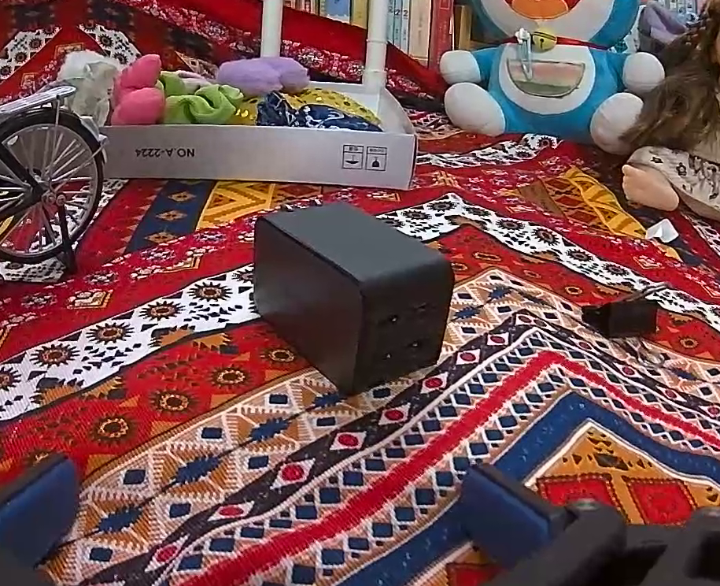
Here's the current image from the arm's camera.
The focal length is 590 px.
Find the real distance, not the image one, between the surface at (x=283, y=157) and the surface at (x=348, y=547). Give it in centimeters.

25.8

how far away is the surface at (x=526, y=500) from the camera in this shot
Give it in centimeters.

10.5

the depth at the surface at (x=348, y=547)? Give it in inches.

5.3

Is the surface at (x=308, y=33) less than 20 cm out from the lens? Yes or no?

No

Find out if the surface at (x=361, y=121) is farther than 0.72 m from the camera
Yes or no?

No

